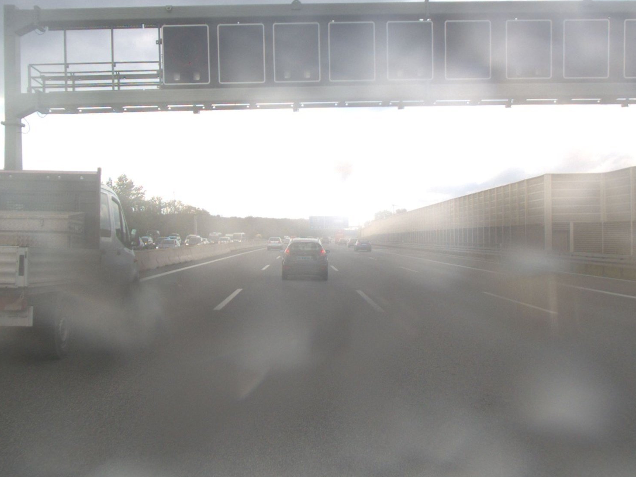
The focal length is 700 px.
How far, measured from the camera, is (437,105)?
77.9ft

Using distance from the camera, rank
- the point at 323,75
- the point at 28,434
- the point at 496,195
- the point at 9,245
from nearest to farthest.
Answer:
the point at 28,434 < the point at 9,245 < the point at 323,75 < the point at 496,195

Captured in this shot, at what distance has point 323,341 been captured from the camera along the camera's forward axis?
1038 cm

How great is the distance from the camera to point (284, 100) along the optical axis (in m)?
22.0

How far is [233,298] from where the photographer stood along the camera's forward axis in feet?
55.7

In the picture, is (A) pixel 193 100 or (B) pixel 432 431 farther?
(A) pixel 193 100

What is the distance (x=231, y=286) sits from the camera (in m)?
21.2

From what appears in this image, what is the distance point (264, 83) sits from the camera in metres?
22.2

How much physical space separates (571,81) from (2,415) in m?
20.9

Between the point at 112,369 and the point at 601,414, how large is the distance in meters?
5.14

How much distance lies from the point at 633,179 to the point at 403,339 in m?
35.4

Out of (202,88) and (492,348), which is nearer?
(492,348)

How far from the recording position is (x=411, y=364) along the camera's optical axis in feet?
27.6

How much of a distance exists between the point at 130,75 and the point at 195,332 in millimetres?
13607

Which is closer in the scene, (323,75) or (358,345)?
(358,345)

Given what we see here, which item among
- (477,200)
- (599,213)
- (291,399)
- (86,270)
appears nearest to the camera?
(291,399)

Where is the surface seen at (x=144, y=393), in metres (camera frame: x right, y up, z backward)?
(-1.68, -1.44, -6.76)

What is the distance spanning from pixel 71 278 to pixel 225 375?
2.51m

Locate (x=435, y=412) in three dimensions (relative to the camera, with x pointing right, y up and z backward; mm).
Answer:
(1028, -1453, -6120)

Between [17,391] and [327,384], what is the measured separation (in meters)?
3.04

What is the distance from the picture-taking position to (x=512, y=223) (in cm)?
5306

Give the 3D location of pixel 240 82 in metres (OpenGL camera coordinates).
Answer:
(-2.46, 4.72, -22.12)

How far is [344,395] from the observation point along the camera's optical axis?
677 cm
